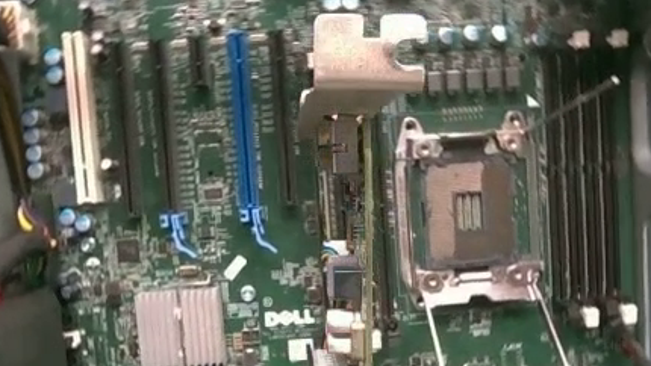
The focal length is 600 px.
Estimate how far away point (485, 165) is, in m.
0.316
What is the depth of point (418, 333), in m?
0.323
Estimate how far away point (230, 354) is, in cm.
32.1
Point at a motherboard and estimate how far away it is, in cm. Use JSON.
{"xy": [211, 223], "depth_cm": 31.6}
